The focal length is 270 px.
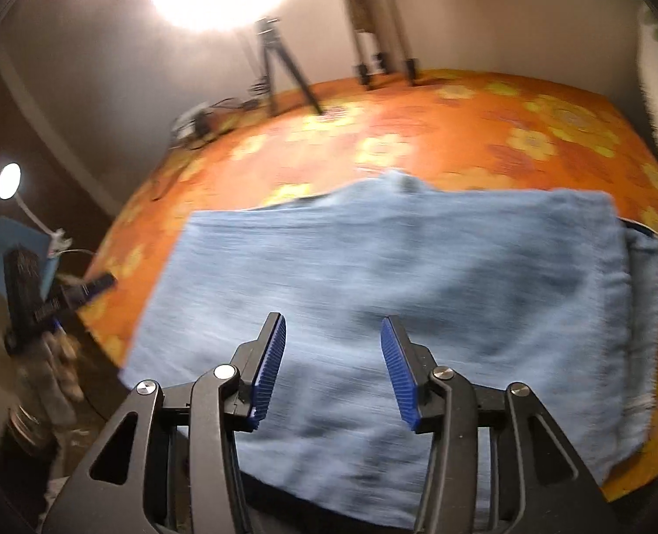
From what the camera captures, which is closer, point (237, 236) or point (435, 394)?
point (435, 394)

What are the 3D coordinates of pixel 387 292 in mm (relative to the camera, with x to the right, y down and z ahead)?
(39, 17, 174)

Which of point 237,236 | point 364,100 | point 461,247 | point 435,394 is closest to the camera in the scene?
point 435,394

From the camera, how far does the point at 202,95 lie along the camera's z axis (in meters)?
0.573

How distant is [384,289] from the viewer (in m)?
0.177

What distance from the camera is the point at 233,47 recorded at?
432 millimetres

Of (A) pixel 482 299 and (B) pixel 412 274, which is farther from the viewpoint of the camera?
(B) pixel 412 274

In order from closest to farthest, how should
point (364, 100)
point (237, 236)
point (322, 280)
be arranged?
point (322, 280)
point (237, 236)
point (364, 100)

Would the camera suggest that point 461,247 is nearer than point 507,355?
No

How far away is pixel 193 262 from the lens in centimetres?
28.1

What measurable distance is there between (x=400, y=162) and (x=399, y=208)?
102 mm

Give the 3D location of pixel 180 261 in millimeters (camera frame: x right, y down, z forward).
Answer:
(-181, -5, 291)

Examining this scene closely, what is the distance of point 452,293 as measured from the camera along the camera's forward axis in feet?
0.491

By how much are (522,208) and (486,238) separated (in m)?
0.038

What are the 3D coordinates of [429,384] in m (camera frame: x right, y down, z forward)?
(0.030, 0.035, 0.070)

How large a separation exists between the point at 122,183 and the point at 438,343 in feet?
5.533

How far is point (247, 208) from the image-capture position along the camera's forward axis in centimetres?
31.3

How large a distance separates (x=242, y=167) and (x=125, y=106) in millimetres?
778

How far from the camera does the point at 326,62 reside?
1.460 ft

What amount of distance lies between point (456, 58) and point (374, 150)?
0.324 metres

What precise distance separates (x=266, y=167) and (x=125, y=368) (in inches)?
12.88

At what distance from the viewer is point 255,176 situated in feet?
1.148

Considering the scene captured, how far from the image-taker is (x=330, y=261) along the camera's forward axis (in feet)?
0.700
